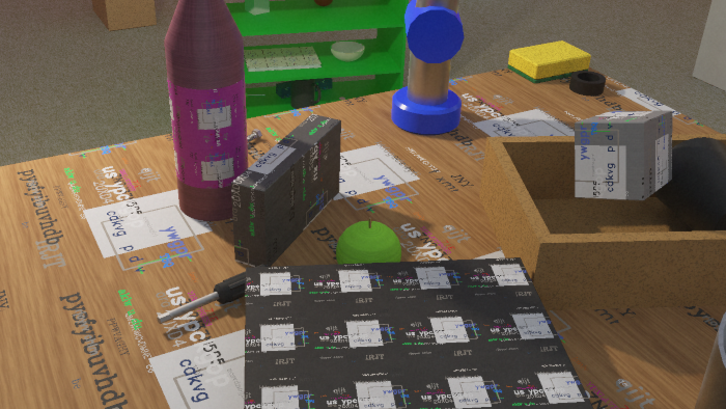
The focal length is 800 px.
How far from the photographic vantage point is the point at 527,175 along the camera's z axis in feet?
2.891

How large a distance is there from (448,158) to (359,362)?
17.01 inches

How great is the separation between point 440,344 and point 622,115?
1.074 ft

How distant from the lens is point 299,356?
0.600 meters

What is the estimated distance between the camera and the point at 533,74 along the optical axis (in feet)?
3.869

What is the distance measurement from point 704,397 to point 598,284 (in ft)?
0.611

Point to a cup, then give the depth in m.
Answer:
(713,189), 0.790 m

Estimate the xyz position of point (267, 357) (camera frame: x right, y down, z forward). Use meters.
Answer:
(-0.071, 0.114, 0.598)

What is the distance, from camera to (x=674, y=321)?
0.733 m

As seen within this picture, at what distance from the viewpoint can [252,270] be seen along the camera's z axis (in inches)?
27.09

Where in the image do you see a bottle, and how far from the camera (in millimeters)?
[205,85], 760 millimeters

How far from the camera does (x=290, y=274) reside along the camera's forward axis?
685mm

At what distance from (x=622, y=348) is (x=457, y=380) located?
0.628 ft

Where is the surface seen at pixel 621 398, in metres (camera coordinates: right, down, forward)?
(0.206, 0.154, 0.649)

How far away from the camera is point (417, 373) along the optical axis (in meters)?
0.591

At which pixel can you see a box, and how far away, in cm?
(407, 358), 60.4 cm

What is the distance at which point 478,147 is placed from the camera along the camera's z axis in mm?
1005
